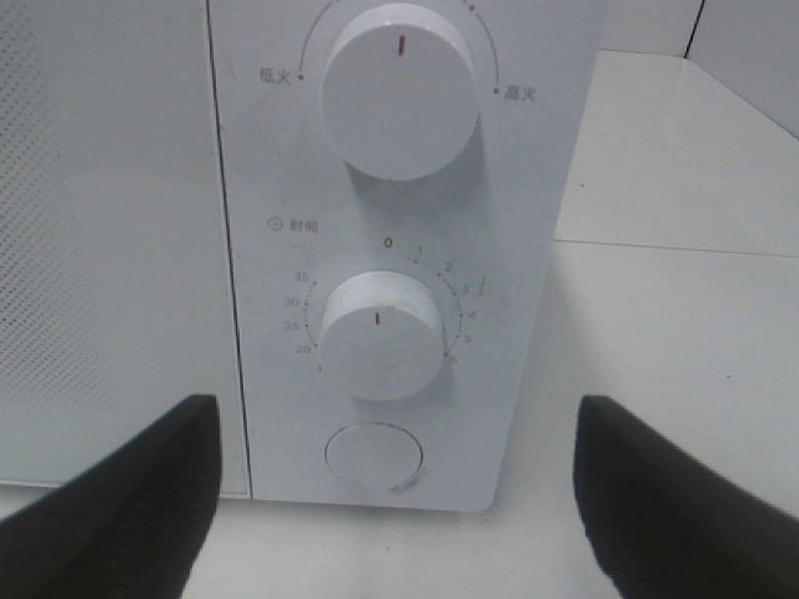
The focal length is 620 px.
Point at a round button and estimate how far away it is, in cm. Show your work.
Pixel: (373, 456)
Edges: (329, 441), (419, 471)
Size in the image = sqrt((419 - 329)^2 + (471 - 441)^2) = 95 px
Physical size: about 3.6 cm
Depth = focal length * physical size / size in the image = 620 * 3.6 / 95 = 23.5 cm
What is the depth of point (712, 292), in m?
0.43
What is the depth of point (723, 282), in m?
0.44
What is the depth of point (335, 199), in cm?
17.4
